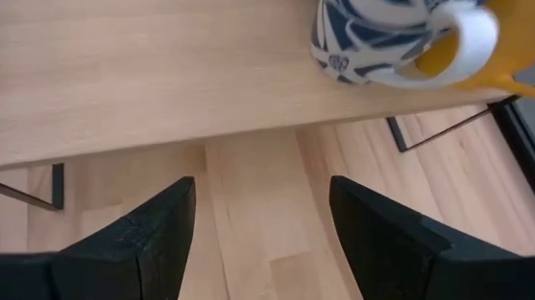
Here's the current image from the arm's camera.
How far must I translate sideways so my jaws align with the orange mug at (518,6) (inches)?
Around 5.5in to the right.

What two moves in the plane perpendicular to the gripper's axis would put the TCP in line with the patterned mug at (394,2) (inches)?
Go 2.6in to the right and 2.5in up.

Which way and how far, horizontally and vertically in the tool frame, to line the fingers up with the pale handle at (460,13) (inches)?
You'd move 3.5in to the right and 2.3in up.

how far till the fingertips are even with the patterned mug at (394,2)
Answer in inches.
2.7in forward.

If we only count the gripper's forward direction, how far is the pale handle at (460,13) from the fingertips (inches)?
2.1in along the approach axis.

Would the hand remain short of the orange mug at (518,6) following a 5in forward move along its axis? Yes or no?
No.

